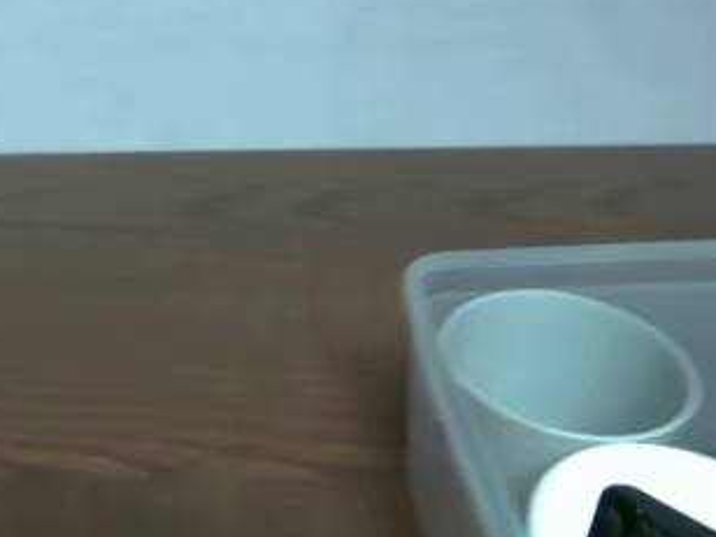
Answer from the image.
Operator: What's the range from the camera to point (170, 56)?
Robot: 54 cm
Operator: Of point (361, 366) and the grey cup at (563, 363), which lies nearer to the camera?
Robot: the grey cup at (563, 363)
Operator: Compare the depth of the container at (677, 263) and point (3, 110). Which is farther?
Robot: point (3, 110)
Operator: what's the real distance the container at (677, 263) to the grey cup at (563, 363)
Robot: 6 cm
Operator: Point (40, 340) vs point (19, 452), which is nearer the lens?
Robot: point (19, 452)
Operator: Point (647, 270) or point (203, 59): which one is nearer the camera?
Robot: point (647, 270)
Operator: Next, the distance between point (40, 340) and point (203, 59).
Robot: 26 cm
